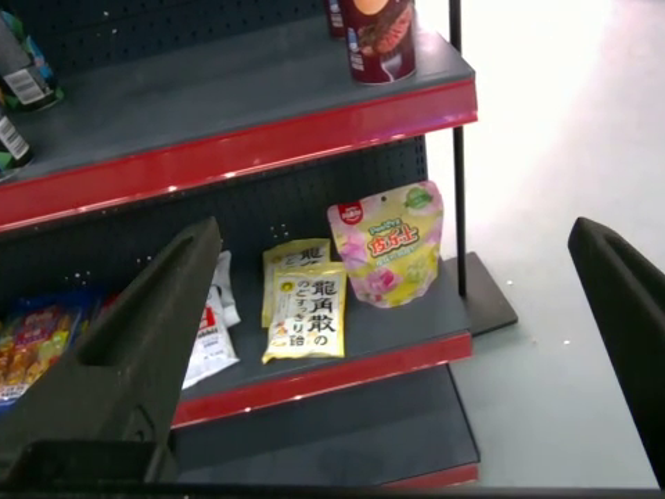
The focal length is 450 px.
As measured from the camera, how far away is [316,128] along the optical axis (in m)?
0.42

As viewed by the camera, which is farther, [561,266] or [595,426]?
[561,266]

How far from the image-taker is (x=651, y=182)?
5.289ft

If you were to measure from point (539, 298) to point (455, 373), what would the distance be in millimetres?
378

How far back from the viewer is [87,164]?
0.43m

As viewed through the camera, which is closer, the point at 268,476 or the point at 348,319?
the point at 348,319

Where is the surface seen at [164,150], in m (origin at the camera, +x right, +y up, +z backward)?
(-0.153, 0.091, -0.426)

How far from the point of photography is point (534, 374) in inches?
47.56

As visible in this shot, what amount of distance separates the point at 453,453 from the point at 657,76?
2.04 meters

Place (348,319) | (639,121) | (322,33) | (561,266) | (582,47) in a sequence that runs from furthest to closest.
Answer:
(582,47), (639,121), (561,266), (348,319), (322,33)

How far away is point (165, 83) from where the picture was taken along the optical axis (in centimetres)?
55.7

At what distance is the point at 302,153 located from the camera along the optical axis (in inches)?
16.90

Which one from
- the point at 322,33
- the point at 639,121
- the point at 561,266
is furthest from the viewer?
the point at 639,121

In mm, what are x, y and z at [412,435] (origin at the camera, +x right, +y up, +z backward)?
(183, -424, -1024)

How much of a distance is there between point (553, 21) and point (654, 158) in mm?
1213

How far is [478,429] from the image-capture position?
113.9 cm

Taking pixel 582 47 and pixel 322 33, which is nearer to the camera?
pixel 322 33

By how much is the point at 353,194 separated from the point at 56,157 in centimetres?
52.2

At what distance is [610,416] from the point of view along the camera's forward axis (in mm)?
1104

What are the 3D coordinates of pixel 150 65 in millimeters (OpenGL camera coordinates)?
(-245, 249, -630)

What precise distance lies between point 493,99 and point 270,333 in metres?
1.79

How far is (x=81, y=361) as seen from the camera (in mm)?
80

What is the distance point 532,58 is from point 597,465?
1.96m
